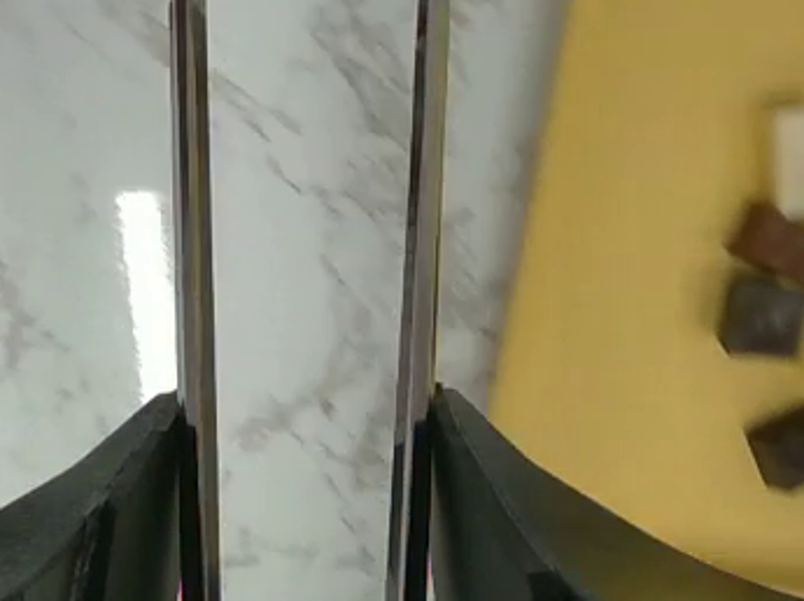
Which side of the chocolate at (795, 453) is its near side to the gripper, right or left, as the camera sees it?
left

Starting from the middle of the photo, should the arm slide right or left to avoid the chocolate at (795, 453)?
left

